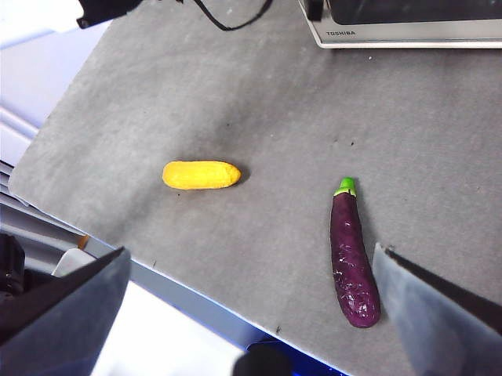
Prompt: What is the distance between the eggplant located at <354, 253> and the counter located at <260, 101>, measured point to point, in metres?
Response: 0.303

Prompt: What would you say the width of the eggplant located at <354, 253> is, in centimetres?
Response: 3.6

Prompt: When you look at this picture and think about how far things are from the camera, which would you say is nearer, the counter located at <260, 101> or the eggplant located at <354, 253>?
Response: eggplant

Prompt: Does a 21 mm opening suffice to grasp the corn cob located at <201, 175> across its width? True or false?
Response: false

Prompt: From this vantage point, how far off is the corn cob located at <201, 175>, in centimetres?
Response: 50.1

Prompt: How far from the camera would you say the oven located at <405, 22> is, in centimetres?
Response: 42.0

